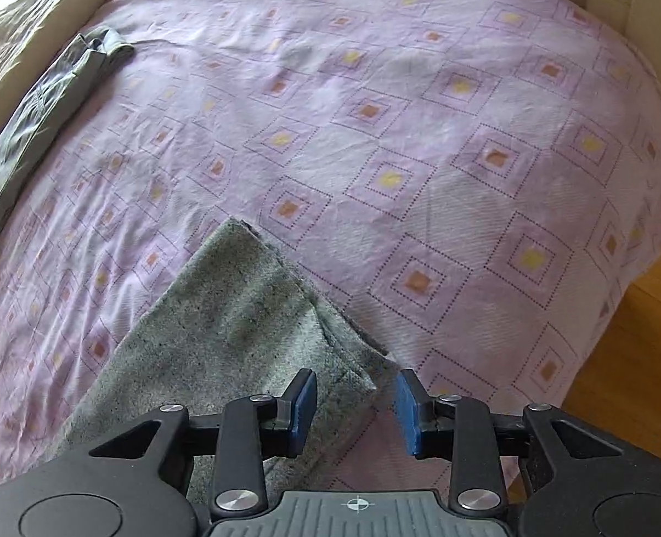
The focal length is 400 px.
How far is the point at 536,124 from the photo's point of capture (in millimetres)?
200

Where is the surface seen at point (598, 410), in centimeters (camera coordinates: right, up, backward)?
(49.0, -25.8, -59.5)

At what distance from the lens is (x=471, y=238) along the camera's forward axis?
0.192 m

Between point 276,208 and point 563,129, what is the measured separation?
0.569 feet

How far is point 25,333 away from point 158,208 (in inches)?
8.13

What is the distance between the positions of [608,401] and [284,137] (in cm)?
71.7

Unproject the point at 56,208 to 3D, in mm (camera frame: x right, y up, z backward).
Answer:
(-294, 67, -361)

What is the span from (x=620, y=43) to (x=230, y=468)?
13.65 inches

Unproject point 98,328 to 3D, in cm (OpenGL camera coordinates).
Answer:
(-17.7, -4.3, -27.1)

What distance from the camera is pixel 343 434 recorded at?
177 millimetres

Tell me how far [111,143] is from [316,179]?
249 mm

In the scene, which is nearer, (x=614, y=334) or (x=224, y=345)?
(x=224, y=345)

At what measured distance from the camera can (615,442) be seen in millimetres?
62

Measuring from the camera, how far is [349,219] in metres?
0.216

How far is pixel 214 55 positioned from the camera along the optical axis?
0.335 m

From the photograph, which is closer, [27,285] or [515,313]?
[515,313]

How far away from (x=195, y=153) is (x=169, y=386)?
0.564ft

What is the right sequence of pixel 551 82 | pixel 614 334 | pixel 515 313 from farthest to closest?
1. pixel 614 334
2. pixel 551 82
3. pixel 515 313

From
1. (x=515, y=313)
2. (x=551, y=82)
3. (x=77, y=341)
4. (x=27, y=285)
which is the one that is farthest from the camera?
(x=27, y=285)

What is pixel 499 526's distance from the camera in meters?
0.047

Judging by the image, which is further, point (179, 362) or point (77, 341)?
point (77, 341)

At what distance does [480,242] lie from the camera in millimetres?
190

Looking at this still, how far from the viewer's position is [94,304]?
28.2 cm
